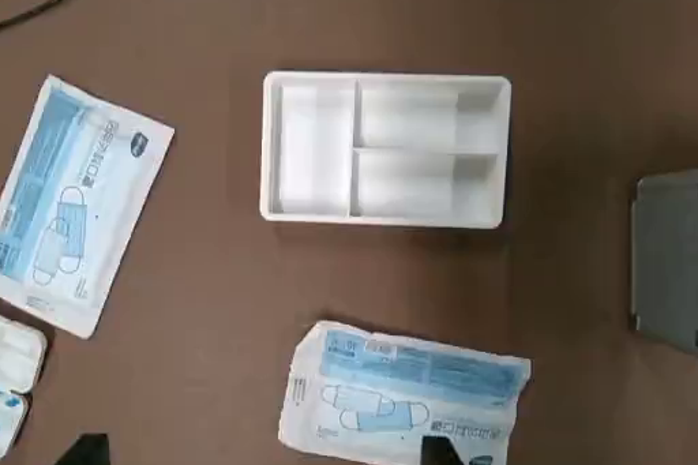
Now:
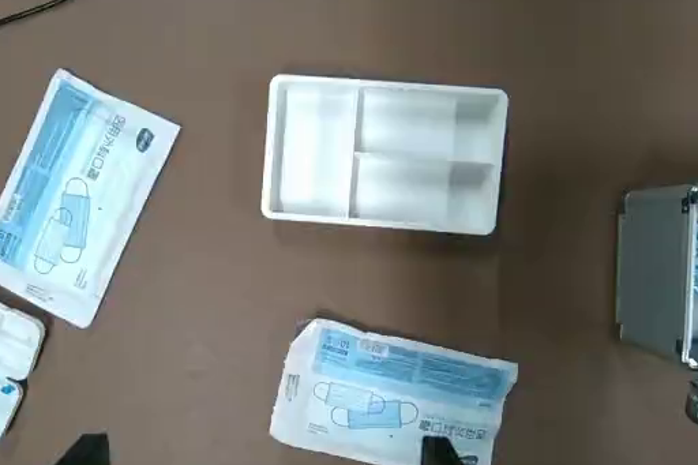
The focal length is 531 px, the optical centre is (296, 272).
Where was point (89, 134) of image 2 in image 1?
[82, 141]
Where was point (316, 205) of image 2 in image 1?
[316, 204]
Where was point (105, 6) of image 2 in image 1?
[93, 9]
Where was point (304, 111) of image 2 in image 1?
[301, 107]
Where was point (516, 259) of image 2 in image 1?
[525, 252]
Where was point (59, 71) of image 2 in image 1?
[49, 77]
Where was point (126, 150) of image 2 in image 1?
[120, 156]
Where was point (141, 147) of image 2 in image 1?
[135, 153]
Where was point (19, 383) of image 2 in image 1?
[24, 396]
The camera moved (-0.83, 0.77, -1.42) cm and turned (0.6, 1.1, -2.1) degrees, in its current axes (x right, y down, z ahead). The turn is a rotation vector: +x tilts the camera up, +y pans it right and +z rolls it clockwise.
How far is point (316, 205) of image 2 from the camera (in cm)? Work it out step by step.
In image 1: (316, 204)
Lens distortion: small
Corrected for the turn = (316, 204) rotated by (-0.6, -1.1, 2.1) degrees = (308, 210)
Disparity in x = 308 − 316 = -8 px, too small to triangulate
Depth ≈ 56.4 cm
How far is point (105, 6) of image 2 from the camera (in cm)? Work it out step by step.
In image 1: (93, 9)
Lens distortion: small
Corrected for the turn = (93, 9) rotated by (-0.6, -1.1, 2.1) degrees = (92, 7)
Disparity in x = 92 − 105 = -13 px
Pixels from centre = 92 − 296 = -204 px
Depth = (focal length × move right − pixels from centre × move ahead) ÷ disparity = (531 × (-0.83) − (-204) × (-1.42)) ÷ (-13) = (-440.73 − 289.68) ÷ (-13) = -730.41 ÷ (-13) = 56.2 cm
